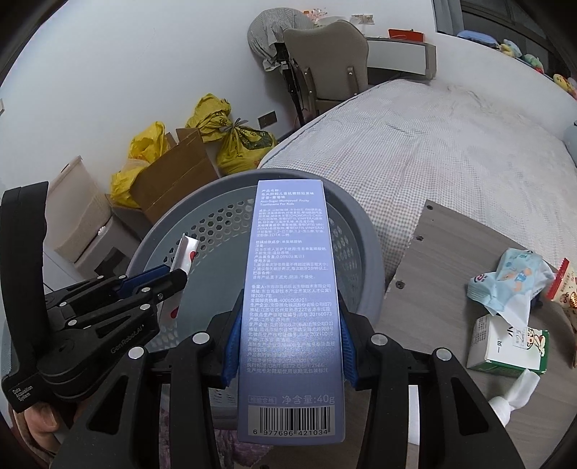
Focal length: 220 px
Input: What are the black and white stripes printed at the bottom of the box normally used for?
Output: Scanning to identify the product
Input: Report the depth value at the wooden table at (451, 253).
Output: about 0.170 m
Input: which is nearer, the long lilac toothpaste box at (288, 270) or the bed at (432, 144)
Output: the long lilac toothpaste box
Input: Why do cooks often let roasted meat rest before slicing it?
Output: Resting helps the meat hold on to its juices when it is cut.
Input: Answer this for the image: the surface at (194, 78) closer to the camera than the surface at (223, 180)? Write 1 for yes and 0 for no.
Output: 0
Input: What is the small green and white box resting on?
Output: The wood-grain surface
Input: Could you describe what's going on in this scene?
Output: A black gripper holds a long pale purple box upright over a round grey basket with small holes. A wood-grain surface with a few small items is on the right, and a bed with a white textured cover is behind it. Yellow plastic bags and a piece of cardboard sit against the wall on the left.
